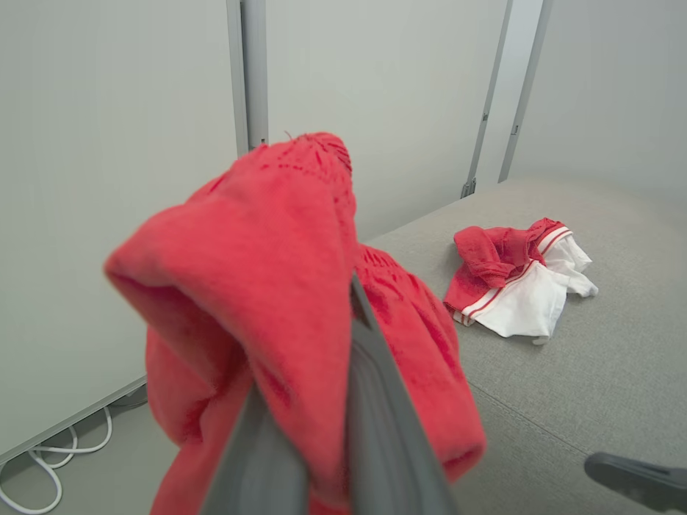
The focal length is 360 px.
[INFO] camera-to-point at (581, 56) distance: 1185 millimeters
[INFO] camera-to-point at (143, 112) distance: 537 millimeters
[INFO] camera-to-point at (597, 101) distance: 1192 millimeters
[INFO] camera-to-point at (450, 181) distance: 1474 millimeters
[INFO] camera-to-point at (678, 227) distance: 808 millimeters
